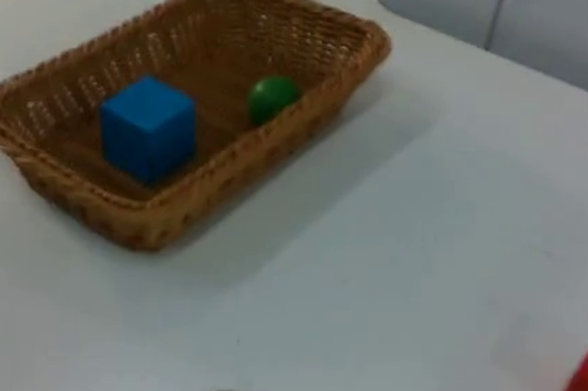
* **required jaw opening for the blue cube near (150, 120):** 7.9cm
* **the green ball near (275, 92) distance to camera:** 63.1cm
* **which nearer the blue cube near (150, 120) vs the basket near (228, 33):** the blue cube
